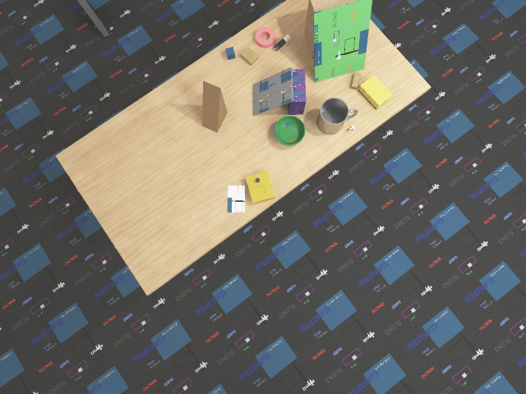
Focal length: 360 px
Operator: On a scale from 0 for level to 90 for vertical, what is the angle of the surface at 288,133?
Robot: 0°
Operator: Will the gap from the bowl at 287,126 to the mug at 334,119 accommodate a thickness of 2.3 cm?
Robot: Yes
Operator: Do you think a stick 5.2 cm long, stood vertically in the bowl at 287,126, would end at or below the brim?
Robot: No
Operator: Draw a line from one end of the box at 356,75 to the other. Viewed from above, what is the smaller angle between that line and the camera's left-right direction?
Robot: 76°
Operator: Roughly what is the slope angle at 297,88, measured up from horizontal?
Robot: 0°
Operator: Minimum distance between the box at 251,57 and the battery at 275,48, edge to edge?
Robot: 5.9 cm
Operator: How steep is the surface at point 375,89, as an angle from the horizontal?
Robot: 0°
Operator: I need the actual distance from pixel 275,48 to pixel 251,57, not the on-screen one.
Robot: 8.8 cm
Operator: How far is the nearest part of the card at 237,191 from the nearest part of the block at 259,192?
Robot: 0.9 cm
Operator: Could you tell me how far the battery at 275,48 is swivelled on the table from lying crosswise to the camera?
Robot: 43°
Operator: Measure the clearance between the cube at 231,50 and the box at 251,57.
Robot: 1.7 cm
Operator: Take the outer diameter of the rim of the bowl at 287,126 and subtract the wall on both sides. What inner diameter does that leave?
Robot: 9.3 cm
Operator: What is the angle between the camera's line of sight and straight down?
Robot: 10°
